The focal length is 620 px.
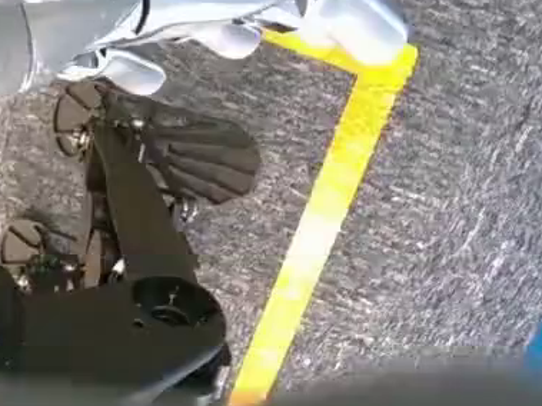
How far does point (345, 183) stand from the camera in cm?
34.4

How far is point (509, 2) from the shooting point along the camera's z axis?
30.7cm

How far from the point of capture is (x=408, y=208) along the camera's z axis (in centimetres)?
34.8

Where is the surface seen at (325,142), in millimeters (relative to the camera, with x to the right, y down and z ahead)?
(28, -33, 337)

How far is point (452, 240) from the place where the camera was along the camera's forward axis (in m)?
0.35

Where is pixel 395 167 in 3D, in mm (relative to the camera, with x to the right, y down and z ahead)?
(66, -19, 340)

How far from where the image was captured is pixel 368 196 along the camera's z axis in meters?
0.35

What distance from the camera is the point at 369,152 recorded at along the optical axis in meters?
0.34

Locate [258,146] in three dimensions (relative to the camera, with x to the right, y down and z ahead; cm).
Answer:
(-0.8, -3.1, 33.9)

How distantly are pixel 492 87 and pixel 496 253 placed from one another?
94 millimetres

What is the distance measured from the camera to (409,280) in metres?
0.36

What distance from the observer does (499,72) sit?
1.046 ft

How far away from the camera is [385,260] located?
361mm
